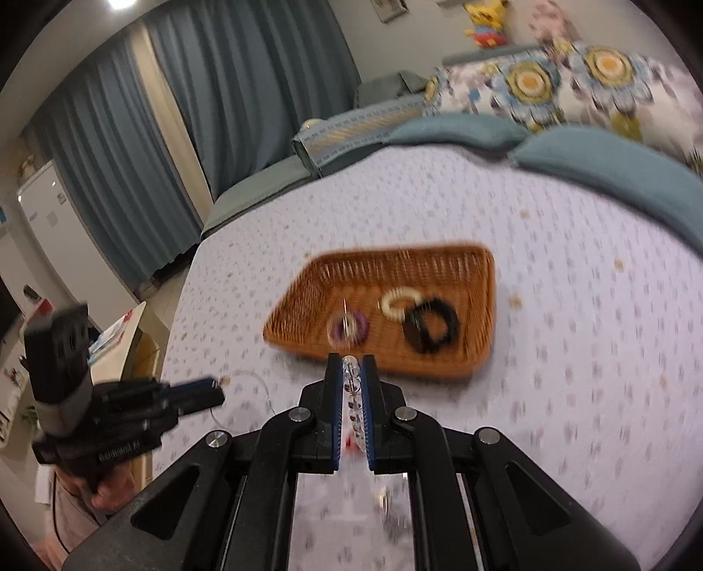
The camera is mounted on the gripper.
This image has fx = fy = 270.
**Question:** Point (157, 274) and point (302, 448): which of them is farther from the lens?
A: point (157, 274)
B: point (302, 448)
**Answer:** A

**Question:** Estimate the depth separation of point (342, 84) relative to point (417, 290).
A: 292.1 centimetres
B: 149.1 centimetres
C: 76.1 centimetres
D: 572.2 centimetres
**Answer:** B

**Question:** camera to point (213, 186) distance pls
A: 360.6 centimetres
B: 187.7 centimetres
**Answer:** B

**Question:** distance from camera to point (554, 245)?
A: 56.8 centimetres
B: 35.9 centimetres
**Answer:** B

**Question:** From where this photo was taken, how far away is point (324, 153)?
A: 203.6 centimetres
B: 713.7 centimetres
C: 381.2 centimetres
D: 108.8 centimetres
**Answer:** D

